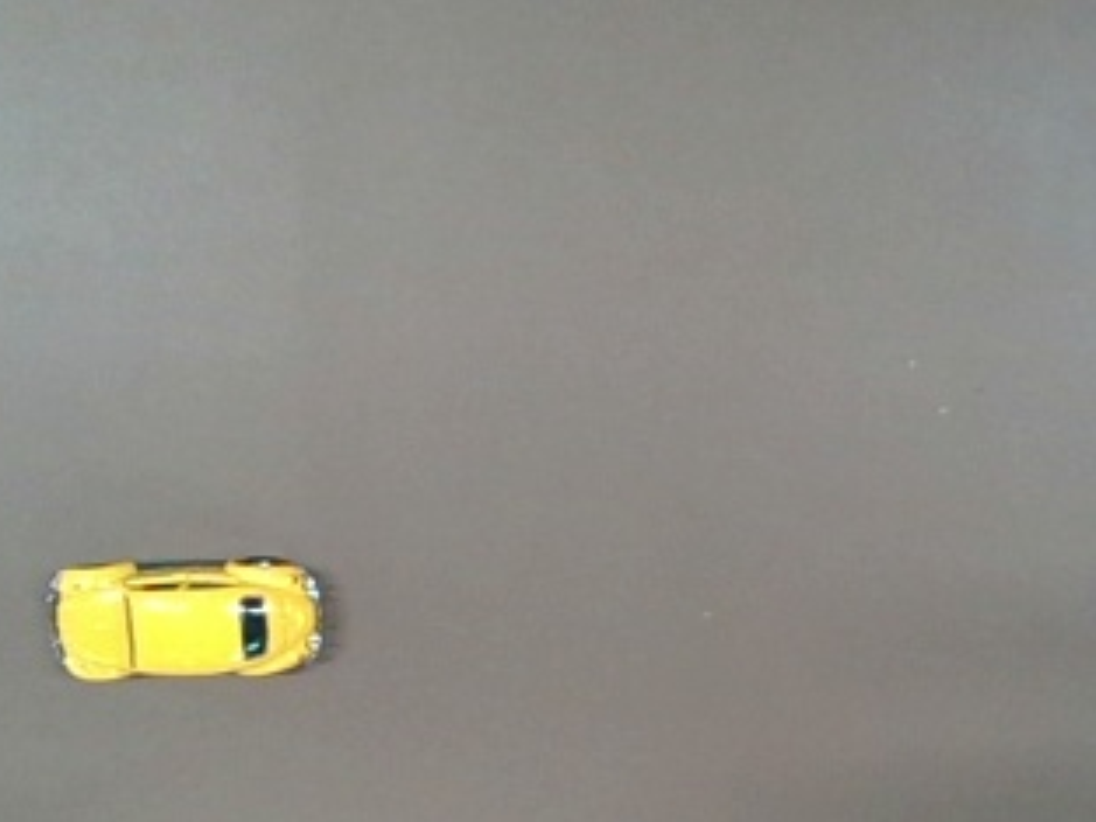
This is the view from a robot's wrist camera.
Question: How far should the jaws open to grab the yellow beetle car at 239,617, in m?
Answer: approx. 0.043 m

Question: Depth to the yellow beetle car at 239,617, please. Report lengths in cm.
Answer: approx. 53.5 cm

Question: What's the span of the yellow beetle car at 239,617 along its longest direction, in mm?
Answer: approx. 107 mm

